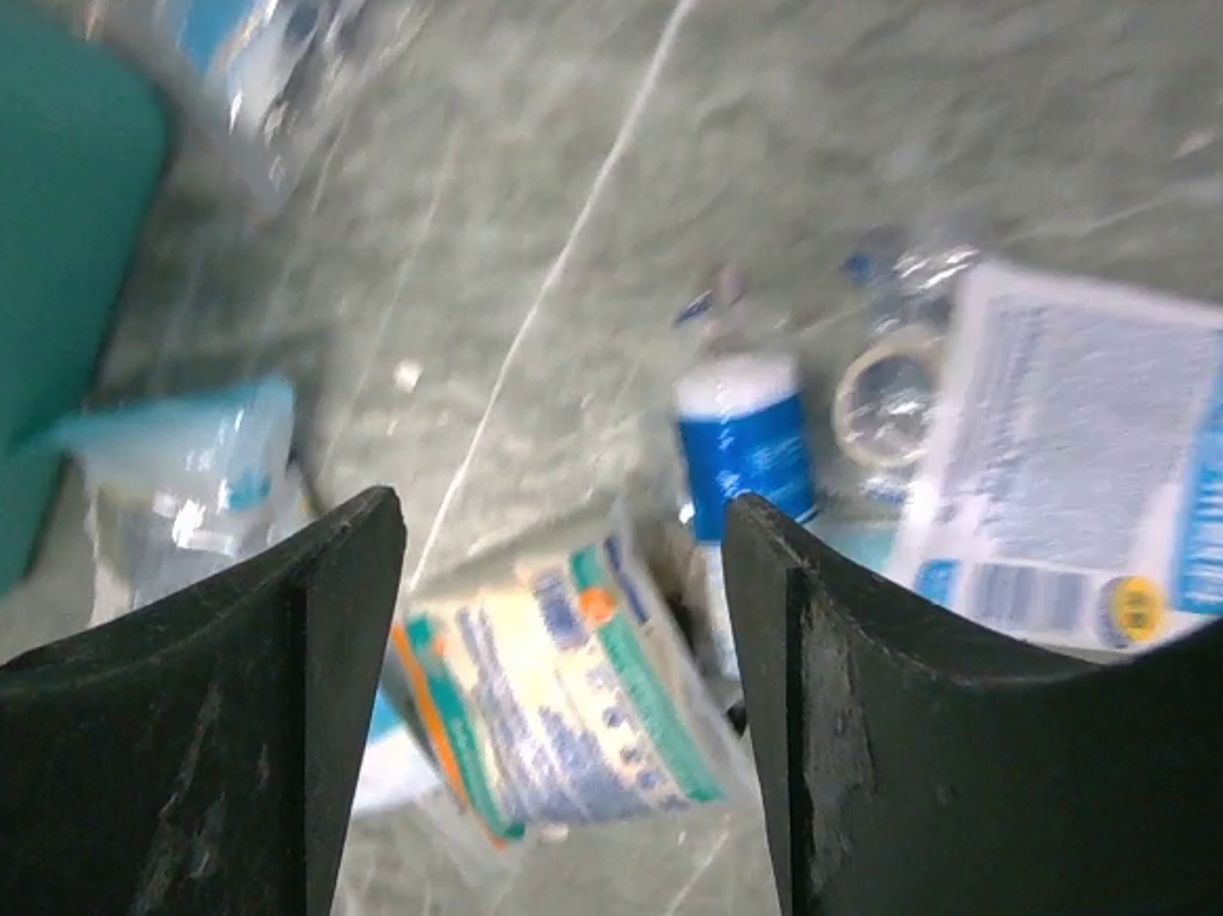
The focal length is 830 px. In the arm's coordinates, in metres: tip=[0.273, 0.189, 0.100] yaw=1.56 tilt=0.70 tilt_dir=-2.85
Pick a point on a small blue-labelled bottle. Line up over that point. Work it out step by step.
Small blue-labelled bottle: pixel (740, 444)
Spot straight below the gripper: (658, 397)
Gap right in the image ~ 0.026 m
Gap up in the image ~ -0.003 m
Image right, in the arm's axes = (cos(yaw), sin(yaw)) = (cos(1.56), sin(1.56)) = (0.011, 1.000)
Image up, in the arm's axes = (-sin(yaw), cos(yaw)) = (-1.000, 0.011)
Move = gap right * image right + gap up * image up = 0.026 * (0.011, 1.000) + (-0.003) * (-1.000, 0.011) = (0.003, 0.026) m
Target = tip + move = (0.273, 0.189) + (0.003, 0.026) = (0.276, 0.215) m
Length of the move = sqrt(0.003**2 + 0.026**2) = 0.026 m
Lined up already (within 0.02 m)? 0.026 >= 0.02, so no
